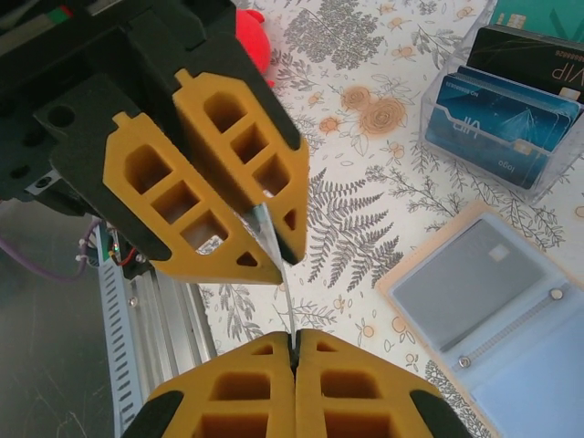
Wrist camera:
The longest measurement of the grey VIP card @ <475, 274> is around 3.3 inches.
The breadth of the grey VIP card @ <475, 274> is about 2.2 inches.
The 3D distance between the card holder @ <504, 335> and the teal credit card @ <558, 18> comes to 8.4 inches.
